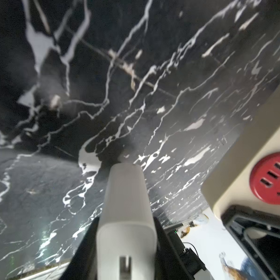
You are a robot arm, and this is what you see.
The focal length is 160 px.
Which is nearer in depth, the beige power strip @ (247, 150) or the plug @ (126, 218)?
I'd say the plug.
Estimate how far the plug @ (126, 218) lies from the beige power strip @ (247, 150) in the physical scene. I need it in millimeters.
Close to 98 millimeters.
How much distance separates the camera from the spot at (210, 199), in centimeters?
13.6 centimeters.
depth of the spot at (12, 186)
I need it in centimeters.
I'd say 8.3 centimeters.
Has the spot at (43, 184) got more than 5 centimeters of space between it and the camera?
Yes.
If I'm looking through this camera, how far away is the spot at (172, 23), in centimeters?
Roughly 7.2 centimeters.
